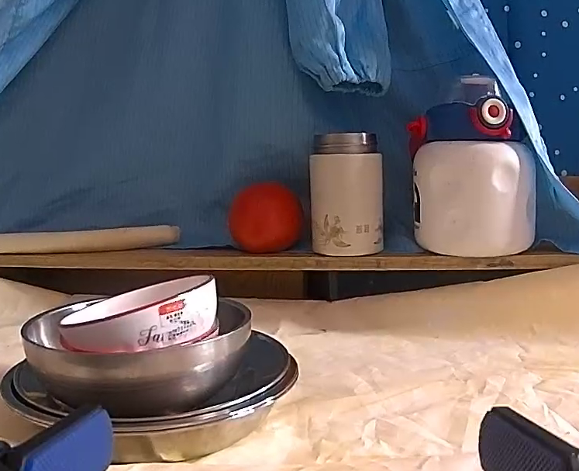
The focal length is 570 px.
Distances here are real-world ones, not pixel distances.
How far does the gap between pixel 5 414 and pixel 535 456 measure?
0.300m

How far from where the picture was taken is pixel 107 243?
574 mm

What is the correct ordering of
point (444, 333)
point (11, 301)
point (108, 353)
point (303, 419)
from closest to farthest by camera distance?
point (108, 353)
point (303, 419)
point (444, 333)
point (11, 301)

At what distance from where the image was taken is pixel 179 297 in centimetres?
27.0

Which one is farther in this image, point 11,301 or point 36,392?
point 11,301

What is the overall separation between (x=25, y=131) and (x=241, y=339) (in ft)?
1.483

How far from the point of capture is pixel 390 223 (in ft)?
1.750

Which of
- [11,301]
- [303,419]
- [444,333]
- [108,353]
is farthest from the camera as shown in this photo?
[11,301]

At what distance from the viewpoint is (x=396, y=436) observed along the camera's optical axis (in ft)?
0.897

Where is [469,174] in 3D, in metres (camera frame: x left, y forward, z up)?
(-0.148, 0.457, 0.052)

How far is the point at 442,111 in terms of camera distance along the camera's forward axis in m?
0.480

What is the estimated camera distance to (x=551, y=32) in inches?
21.36

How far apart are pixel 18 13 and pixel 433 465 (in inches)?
20.08

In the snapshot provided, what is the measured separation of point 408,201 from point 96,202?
339mm

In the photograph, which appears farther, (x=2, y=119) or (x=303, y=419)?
(x=2, y=119)

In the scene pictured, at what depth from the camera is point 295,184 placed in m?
0.559

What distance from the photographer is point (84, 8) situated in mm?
588

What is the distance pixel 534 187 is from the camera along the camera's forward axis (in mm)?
465

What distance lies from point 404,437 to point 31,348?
0.195m

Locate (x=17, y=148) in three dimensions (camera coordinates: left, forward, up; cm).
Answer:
(30.9, 59.7, 10.2)

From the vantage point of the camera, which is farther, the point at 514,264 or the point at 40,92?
the point at 40,92

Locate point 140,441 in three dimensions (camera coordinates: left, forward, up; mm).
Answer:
(67, 241, -92)

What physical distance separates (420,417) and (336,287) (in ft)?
0.820
